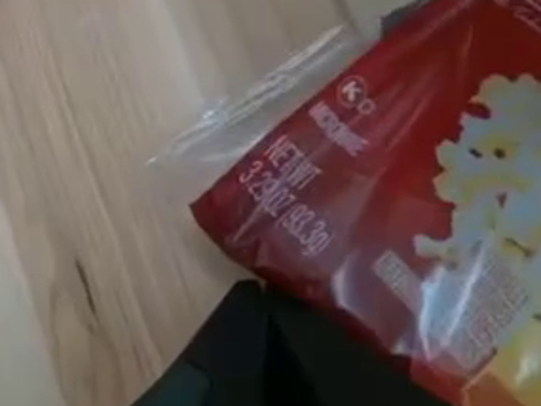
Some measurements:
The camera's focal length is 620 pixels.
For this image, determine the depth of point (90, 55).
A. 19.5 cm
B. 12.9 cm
B
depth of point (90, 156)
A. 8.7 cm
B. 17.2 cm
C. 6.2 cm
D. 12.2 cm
D
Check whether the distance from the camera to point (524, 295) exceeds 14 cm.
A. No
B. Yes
A
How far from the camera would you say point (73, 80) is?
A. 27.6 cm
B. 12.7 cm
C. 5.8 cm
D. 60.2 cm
B
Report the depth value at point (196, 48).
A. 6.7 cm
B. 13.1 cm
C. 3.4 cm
B
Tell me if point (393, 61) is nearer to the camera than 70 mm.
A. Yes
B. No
B
